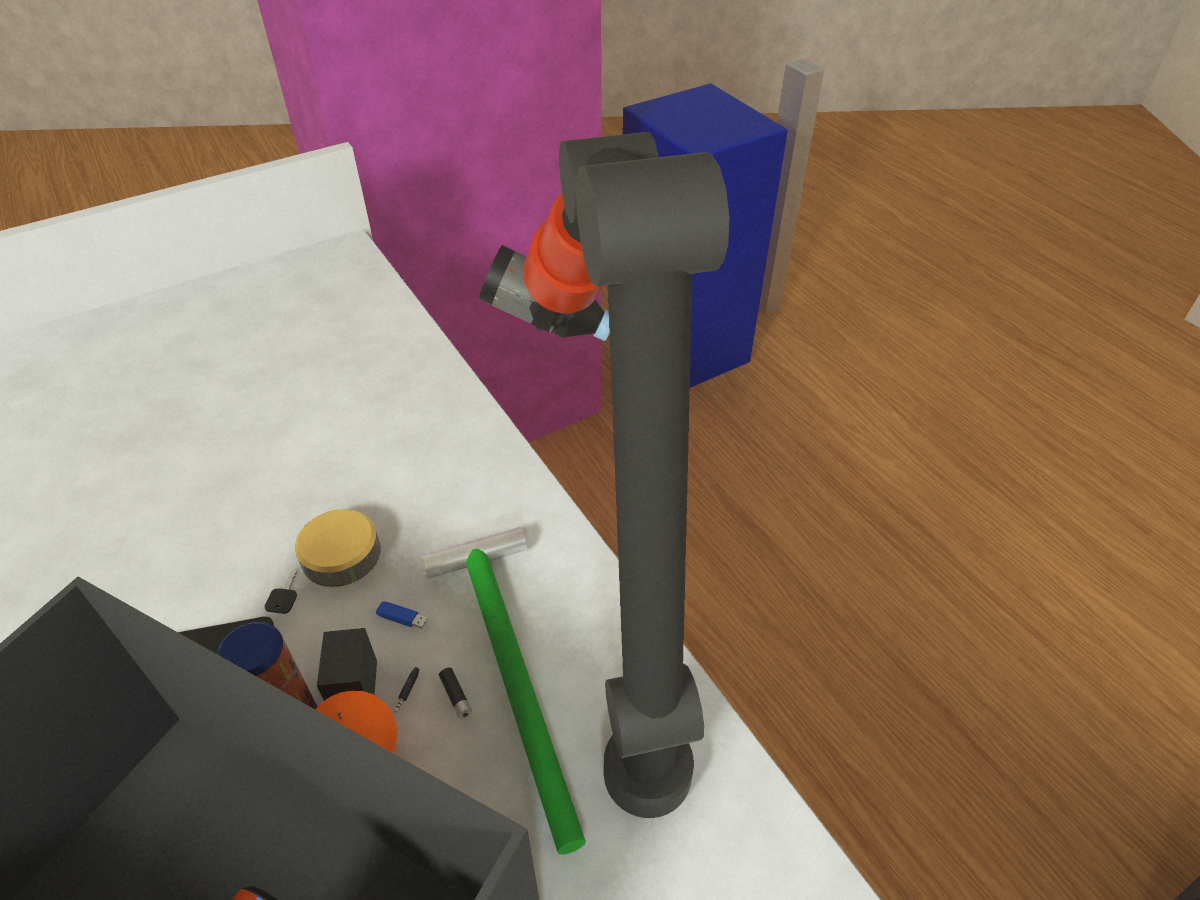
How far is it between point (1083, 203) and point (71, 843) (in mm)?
3604

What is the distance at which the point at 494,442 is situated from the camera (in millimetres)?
1054

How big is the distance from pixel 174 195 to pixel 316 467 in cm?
49.7

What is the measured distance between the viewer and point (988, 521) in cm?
215.0

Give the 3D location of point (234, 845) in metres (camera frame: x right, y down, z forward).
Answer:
(-0.309, 0.334, 0.720)

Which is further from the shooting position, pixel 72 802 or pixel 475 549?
pixel 475 549

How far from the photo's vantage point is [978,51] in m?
3.599

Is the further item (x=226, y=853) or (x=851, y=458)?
(x=851, y=458)

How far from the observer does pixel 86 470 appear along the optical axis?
3.357 feet

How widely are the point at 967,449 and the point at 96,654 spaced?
7.115 feet

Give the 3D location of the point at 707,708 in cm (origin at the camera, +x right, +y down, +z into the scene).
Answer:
(10.2, 24.5, 80.9)

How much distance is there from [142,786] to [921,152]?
140.89 inches

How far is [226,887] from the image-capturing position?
0.697 meters

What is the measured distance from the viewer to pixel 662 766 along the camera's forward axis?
2.305ft

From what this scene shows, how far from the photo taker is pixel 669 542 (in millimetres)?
543

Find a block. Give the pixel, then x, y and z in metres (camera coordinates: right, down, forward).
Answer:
(346, 663), at (-0.231, 0.194, 0.775)

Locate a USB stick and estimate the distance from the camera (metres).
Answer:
(401, 615), 0.870 metres

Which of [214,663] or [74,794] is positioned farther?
[74,794]

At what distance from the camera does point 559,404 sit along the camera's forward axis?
231.1 cm
